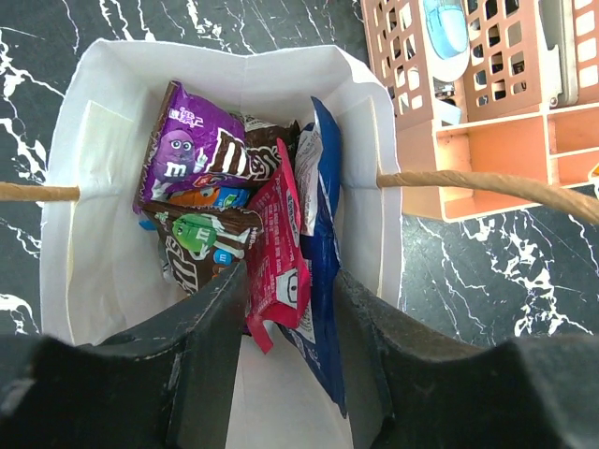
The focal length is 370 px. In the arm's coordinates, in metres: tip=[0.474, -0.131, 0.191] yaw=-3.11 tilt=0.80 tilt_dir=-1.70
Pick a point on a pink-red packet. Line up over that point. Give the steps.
Pink-red packet: at (281, 253)
Going straight down, the gripper lands at: (282, 265)
Error right in the picture ≈ 0.000 m
Error up in the picture ≈ 0.005 m
Picture right, in the arm's axes = (cos(yaw), sin(yaw)) = (cos(-3.11), sin(-3.11)) = (-1.000, -0.032)
Picture up, in the arm's axes = (-sin(yaw), cos(yaw)) = (0.032, -1.000)
Move = error right × picture right + error up × picture up = 0.000 × (-1.000, -0.032) + 0.005 × (0.032, -1.000) = (0.000, -0.005) m
Goal = tip + move = (0.474, -0.131) + (0.000, -0.005) = (0.474, -0.136) m
Distance to move = √(0.000² + (-0.005)²) = 0.005 m
Lined up already (within 0.02 m)? 0.005 < 0.02, so yes
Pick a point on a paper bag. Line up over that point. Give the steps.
Paper bag: at (94, 206)
Going straight down, the gripper lands at: (282, 265)
Error right in the picture ≈ -0.071 m
Error up in the picture ≈ 0.028 m
Picture right, in the arm's axes = (cos(yaw), sin(yaw)) = (cos(-3.11), sin(-3.11)) = (-1.000, -0.032)
Picture up, in the arm's axes = (-sin(yaw), cos(yaw)) = (0.032, -1.000)
Move = error right × picture right + error up × picture up = -0.071 × (-1.000, -0.032) + 0.028 × (0.032, -1.000) = (0.072, -0.026) m
Goal = tip + move = (0.474, -0.131) + (0.072, -0.026) = (0.546, -0.157) m
Distance to move = √(0.072² + (-0.026)²) = 0.077 m
Lined up already (within 0.02 m)? 0.077 ≥ 0.02, so no
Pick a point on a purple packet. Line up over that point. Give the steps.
Purple packet: at (192, 140)
Going straight down, the gripper lands at: (282, 265)
Error right in the picture ≈ -0.039 m
Error up in the picture ≈ 0.056 m
Picture right, in the arm's axes = (cos(yaw), sin(yaw)) = (cos(-3.11), sin(-3.11)) = (-1.000, -0.032)
Picture up, in the arm's axes = (-sin(yaw), cos(yaw)) = (0.032, -1.000)
Move = error right × picture right + error up × picture up = -0.039 × (-1.000, -0.032) + 0.056 × (0.032, -1.000) = (0.041, -0.055) m
Goal = tip + move = (0.474, -0.131) + (0.041, -0.055) = (0.515, -0.186) m
Distance to move = √(0.041² + (-0.055)²) = 0.069 m
Lined up already (within 0.02 m)? 0.069 ≥ 0.02, so no
